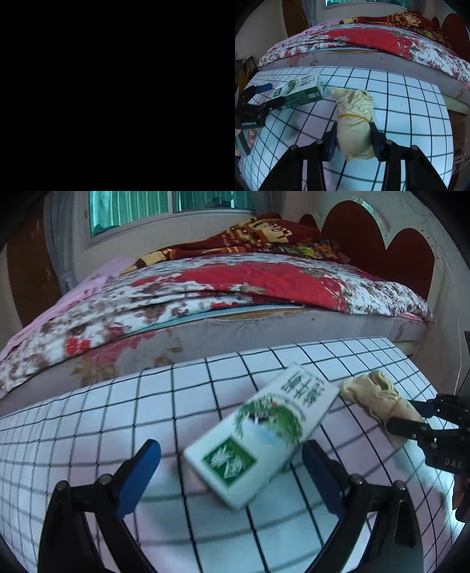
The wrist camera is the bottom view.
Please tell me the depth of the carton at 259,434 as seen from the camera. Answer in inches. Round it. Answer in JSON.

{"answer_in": 5}

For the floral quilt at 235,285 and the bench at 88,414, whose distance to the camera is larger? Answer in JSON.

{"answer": "floral quilt"}

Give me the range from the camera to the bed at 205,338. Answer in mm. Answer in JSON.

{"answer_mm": 271}

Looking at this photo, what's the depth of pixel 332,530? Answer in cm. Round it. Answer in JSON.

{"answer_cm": 9}

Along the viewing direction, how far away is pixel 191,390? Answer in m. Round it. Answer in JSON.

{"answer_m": 0.20}

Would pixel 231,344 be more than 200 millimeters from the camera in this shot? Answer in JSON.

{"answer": true}

